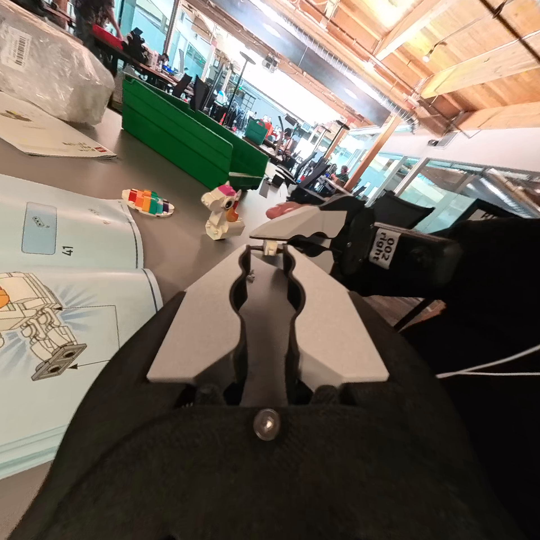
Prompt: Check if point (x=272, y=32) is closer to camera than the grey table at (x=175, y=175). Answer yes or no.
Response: no

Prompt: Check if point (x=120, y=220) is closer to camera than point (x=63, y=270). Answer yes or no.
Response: no

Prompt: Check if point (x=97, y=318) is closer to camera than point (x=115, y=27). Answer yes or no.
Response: yes

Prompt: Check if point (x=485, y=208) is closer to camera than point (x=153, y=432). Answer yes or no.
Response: no

